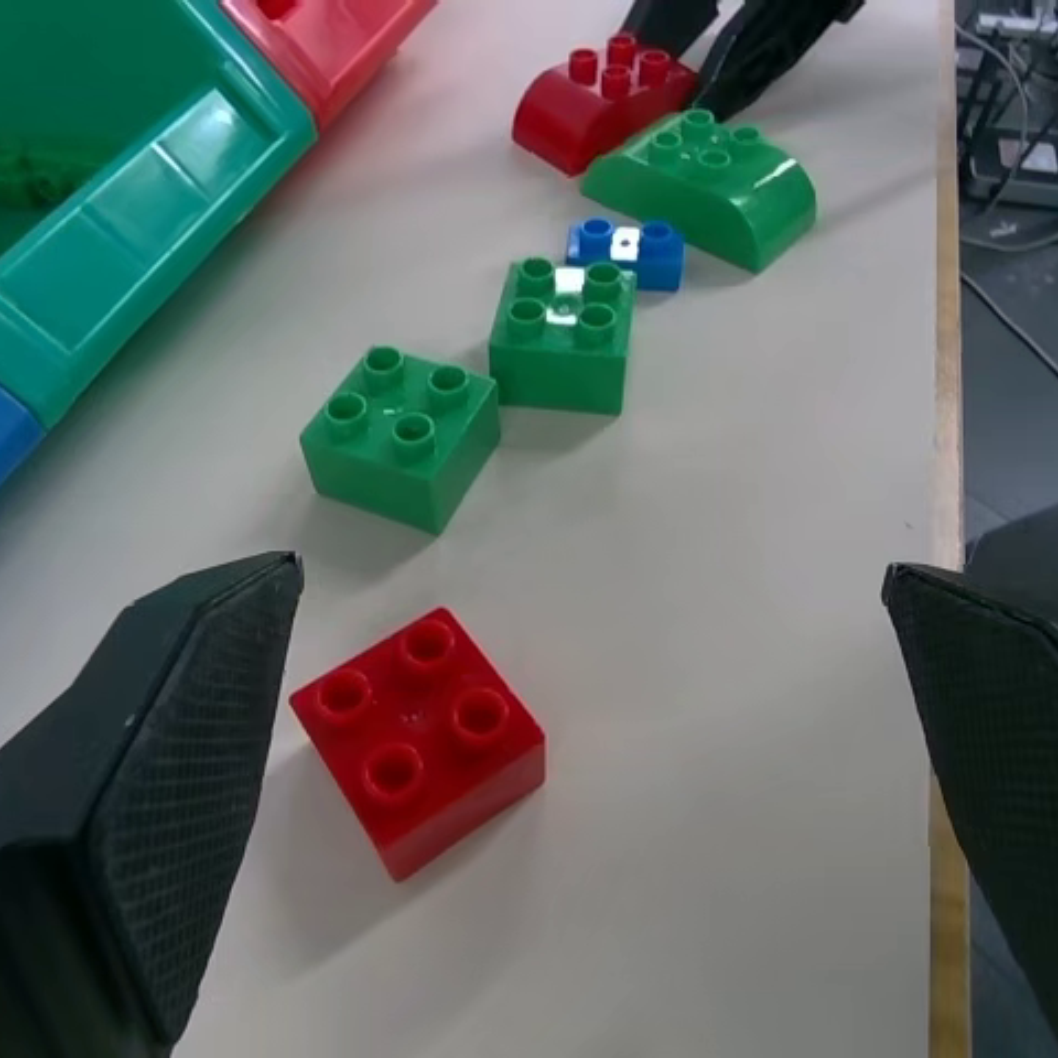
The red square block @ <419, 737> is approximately 3 cm in width.
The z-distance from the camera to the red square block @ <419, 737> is 14 cm.
